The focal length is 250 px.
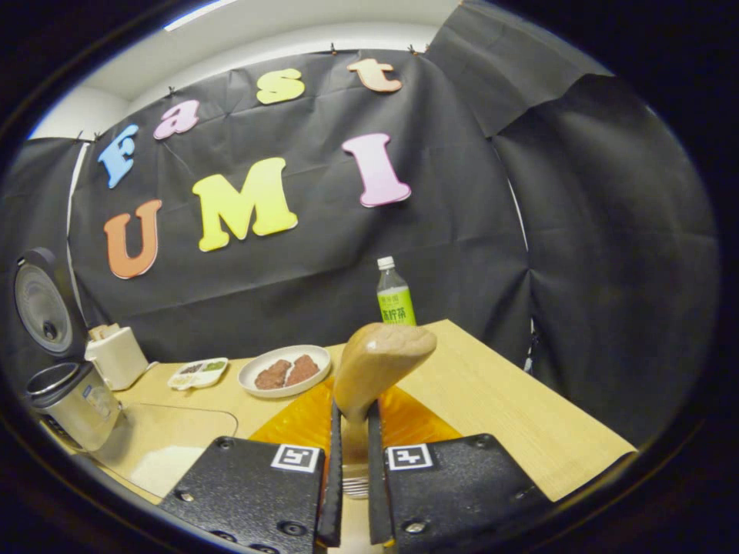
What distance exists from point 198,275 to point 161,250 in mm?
200

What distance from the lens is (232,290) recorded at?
2.411 feet

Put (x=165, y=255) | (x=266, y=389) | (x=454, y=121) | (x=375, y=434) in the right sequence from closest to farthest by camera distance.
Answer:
(x=375, y=434) → (x=266, y=389) → (x=165, y=255) → (x=454, y=121)

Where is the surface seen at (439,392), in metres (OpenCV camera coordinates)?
(0.110, 0.199, 0.332)

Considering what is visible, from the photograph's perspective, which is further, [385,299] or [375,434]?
[385,299]

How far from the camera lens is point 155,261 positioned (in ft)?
2.095

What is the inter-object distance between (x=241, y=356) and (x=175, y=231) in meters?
0.564

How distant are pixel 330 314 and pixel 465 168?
0.745m

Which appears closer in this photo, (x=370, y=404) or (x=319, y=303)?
(x=370, y=404)

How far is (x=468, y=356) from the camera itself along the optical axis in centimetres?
41.9

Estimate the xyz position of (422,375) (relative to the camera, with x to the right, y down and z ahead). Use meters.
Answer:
(0.094, 0.194, 0.395)

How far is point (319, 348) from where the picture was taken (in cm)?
53.4

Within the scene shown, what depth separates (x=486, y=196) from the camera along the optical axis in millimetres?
763

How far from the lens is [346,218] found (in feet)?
2.546

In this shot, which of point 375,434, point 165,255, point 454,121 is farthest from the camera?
point 454,121

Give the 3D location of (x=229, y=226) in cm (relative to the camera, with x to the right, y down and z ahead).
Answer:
(-47.2, -19.8, 73.1)

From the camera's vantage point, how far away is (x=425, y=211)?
78.8 centimetres

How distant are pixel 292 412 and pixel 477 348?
1.420 feet

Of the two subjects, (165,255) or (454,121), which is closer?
(165,255)

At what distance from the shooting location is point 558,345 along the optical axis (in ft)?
2.201

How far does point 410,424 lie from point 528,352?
101.4cm

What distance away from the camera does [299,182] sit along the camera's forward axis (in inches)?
30.30

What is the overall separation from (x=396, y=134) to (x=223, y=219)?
70.6 cm
